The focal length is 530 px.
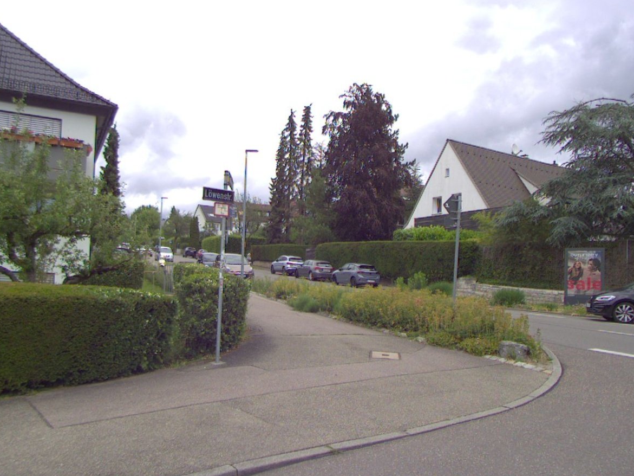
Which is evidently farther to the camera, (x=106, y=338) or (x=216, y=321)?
(x=216, y=321)

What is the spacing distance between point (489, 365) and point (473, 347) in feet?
5.30

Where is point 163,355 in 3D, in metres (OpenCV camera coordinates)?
(-2.41, 1.76, 8.14)

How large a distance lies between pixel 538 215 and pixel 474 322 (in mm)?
18106

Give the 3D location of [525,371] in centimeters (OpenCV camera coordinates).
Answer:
(310, 192, 816)

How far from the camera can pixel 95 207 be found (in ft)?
32.4

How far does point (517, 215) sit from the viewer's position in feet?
91.9

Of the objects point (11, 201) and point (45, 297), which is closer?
point (45, 297)

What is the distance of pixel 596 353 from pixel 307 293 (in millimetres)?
9061

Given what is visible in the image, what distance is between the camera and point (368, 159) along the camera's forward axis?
57138 millimetres

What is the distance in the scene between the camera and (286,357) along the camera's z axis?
8.26m

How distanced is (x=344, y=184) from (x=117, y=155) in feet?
76.3

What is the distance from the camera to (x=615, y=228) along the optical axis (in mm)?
26423

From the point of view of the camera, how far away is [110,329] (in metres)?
6.87

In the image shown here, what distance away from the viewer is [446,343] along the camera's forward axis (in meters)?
10.4

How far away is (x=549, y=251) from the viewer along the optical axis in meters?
26.8

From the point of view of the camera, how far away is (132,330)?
718 cm

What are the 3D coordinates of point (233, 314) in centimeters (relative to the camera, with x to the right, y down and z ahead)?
(-153, 134, 951)

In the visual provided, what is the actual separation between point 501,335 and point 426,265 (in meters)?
21.4

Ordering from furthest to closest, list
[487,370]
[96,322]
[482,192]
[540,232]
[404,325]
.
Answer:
[482,192], [540,232], [404,325], [487,370], [96,322]

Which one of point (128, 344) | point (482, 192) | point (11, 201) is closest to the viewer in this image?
point (128, 344)

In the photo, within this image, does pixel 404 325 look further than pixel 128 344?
Yes

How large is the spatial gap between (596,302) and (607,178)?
9.00m
